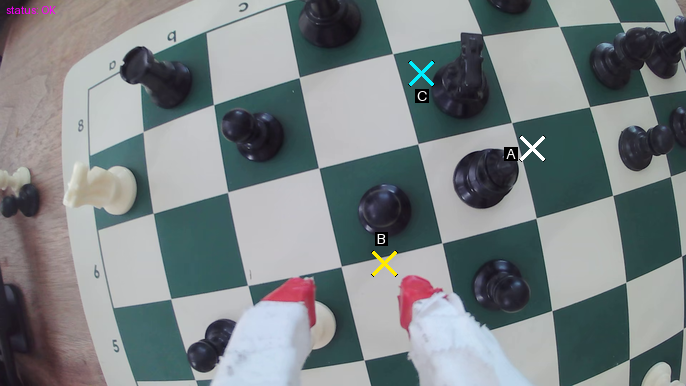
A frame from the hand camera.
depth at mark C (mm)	161
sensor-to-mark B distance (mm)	157
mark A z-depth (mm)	153
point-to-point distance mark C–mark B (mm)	73
